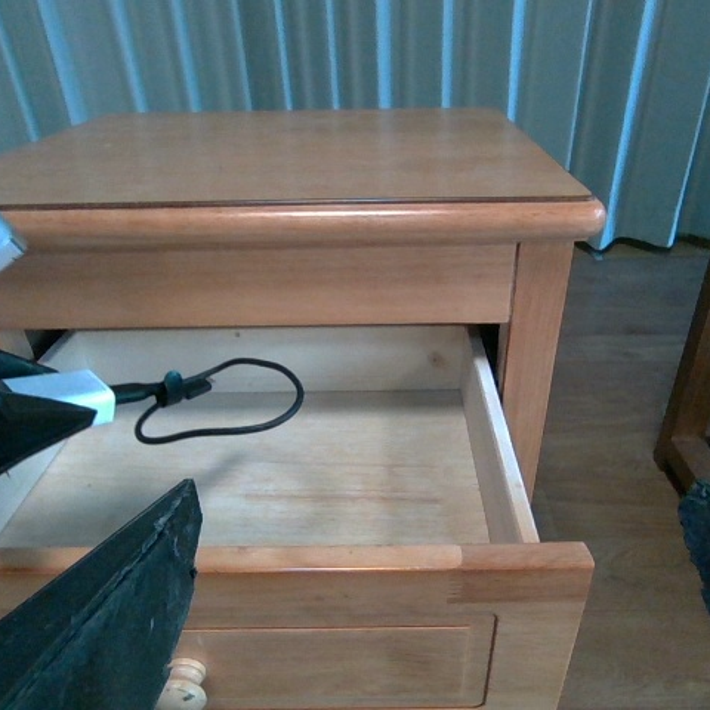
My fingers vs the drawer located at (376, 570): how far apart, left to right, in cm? left by 1.1 cm
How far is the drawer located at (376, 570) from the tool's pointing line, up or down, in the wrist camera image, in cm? down by 13.0 cm
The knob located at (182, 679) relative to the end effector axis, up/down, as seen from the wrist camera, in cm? down by 19.3 cm
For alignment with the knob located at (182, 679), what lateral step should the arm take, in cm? left by 10.1 cm
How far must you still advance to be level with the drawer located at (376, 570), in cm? 9.4 cm
